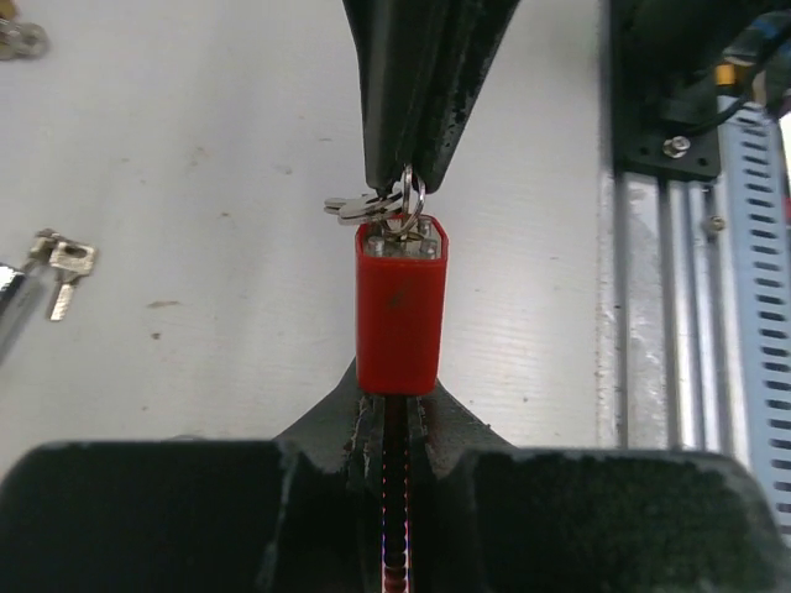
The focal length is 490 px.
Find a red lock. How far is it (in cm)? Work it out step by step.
Position in the image: (399, 272)
Edges: (402, 241), (402, 394)
Size in the image = 394 − 241 = 153 px
True size ≈ 3.1 cm
Depth = focal length × true size ÷ size in the image = 490 × 3.1 ÷ 153 = 9.9 cm
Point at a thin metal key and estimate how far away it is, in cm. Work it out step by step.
Position in the image: (72, 258)
Edges: (52, 320), (78, 242)
Size in the image = √((78 − 52)² + (320 − 242)²) = 82 px
True size ≈ 4.1 cm
Depth = focal length × true size ÷ size in the image = 490 × 4.1 ÷ 82 = 24.5 cm
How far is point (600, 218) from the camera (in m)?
0.293
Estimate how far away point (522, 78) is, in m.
0.312
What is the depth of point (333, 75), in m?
0.293
